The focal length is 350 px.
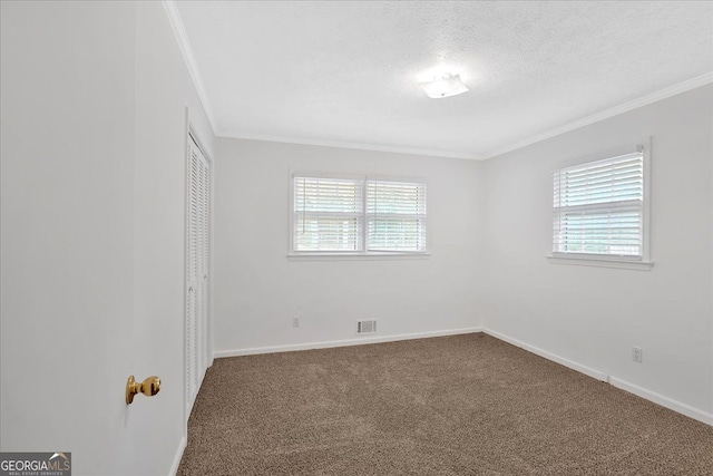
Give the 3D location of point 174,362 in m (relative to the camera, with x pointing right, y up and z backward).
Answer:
(-1.02, -0.70, -1.98)

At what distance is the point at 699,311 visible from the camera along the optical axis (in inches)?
101

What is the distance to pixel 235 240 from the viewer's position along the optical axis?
12.6 ft

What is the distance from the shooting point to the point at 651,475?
1.95 m

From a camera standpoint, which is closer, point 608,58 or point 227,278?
point 608,58

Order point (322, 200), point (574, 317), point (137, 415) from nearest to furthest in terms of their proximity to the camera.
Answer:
point (137, 415) < point (574, 317) < point (322, 200)

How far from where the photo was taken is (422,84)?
99.5 inches

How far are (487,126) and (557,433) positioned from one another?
109 inches

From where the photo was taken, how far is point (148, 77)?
57.1 inches

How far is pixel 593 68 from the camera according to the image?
2365 mm

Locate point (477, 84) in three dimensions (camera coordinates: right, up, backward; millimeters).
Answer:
(900, 1145, -2621)

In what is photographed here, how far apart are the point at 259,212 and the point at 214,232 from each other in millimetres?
513

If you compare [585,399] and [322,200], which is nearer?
[585,399]

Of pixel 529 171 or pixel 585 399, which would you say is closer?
pixel 585 399

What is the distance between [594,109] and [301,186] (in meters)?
2.97

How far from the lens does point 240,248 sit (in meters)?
3.85

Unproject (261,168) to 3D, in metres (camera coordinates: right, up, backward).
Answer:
(-1.07, 0.77, -3.94)

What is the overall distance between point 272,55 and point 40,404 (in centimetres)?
220

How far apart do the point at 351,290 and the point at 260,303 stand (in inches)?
42.3

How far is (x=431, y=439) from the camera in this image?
2270 mm

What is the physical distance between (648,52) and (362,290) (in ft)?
10.8

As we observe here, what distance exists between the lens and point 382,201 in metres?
4.42

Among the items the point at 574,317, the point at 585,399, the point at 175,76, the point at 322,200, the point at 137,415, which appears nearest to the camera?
the point at 137,415
